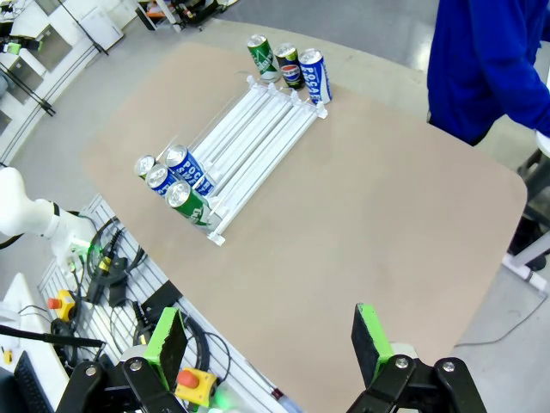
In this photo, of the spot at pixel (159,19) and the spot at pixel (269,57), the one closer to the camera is the spot at pixel (269,57).
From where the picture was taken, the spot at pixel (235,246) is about 61.9 centimetres away.
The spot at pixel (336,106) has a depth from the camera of 68.1 centimetres.
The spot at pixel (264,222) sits 62.2 centimetres from the camera.
